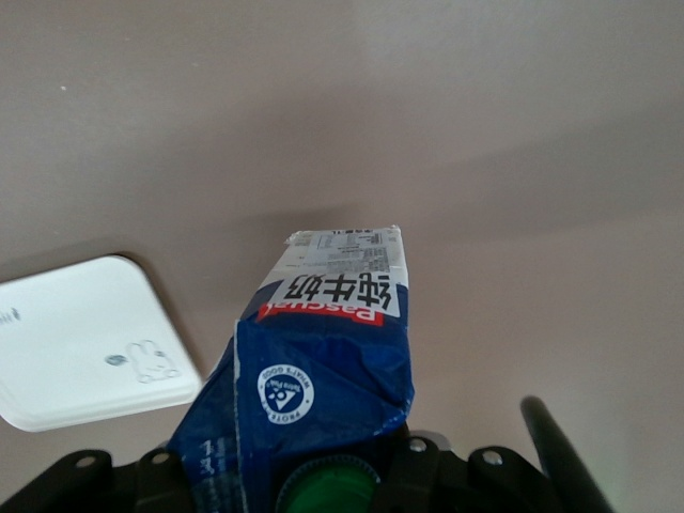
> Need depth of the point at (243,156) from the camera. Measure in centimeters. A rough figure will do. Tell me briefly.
Close to 41 cm.
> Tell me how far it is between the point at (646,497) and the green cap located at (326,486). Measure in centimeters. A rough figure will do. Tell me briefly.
About 71 cm.
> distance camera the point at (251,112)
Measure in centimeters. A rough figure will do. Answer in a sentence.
I'd say 39 cm.
